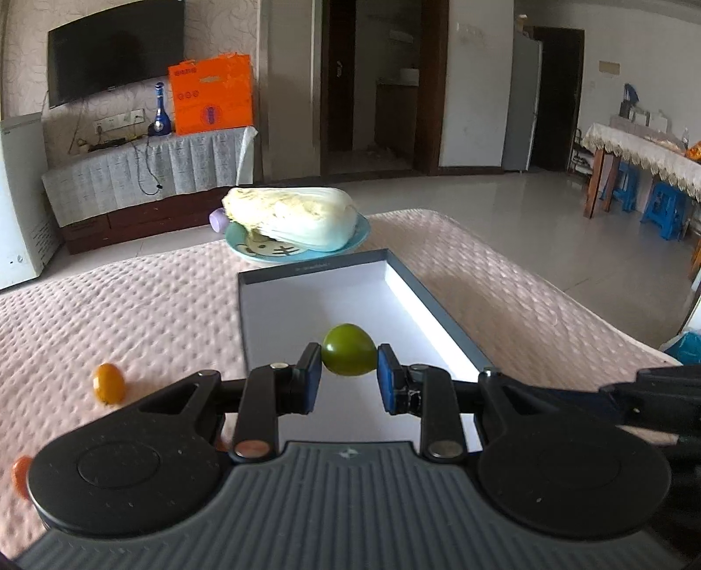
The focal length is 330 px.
Tell me how far it is between the spot at pixel (x=290, y=340) and the spot at pixel (x=72, y=252). In centimeters, please.

186.3 centimetres

In the actual world, the spot at pixel (x=319, y=496) is how far from the spot at pixel (x=516, y=143), in centimeters?

351.6 centimetres

Along the viewing direction, how far away is the spot at pixel (x=405, y=314), in centimeters?

34.1 centimetres

What's the depth of the spot at pixel (x=72, y=252) in this frame, in centimeters?

135.8 centimetres

How far does the camera sit from the spot at pixel (x=516, y=143), in centimeters?

280.8 centimetres

